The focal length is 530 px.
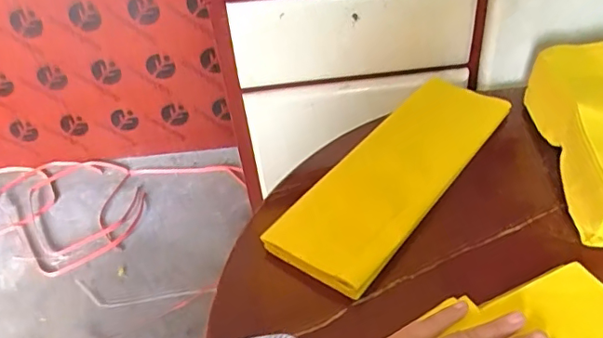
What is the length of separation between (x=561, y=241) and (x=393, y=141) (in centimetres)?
20.7

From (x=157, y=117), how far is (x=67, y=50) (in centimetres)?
27.1

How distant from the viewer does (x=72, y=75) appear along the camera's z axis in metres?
1.31

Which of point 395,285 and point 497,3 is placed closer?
point 395,285

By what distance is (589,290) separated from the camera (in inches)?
18.05

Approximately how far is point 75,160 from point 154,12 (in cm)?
53.4

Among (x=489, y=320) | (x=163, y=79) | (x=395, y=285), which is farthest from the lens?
(x=163, y=79)

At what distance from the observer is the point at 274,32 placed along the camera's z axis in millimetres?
720

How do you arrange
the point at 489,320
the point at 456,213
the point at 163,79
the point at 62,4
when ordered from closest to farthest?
the point at 489,320 → the point at 456,213 → the point at 62,4 → the point at 163,79

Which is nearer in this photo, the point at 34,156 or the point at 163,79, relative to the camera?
the point at 163,79

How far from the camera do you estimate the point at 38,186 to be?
4.781 feet

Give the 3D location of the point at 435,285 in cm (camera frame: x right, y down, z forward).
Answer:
(12.4, 10.8, 48.9)

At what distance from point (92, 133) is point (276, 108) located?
31.45 inches

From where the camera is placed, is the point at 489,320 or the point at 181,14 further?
the point at 181,14

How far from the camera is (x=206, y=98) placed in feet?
4.50

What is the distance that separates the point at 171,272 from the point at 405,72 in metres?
0.79

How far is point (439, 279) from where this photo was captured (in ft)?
1.62

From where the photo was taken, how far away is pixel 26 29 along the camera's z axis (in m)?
1.23

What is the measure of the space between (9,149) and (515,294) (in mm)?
1397

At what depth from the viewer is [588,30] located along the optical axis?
731 mm

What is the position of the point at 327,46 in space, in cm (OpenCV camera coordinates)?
(3.5, -17.0, 73.3)

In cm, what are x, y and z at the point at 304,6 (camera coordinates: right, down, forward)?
(0.4, -21.6, 69.8)

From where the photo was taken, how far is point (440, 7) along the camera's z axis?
70.0cm
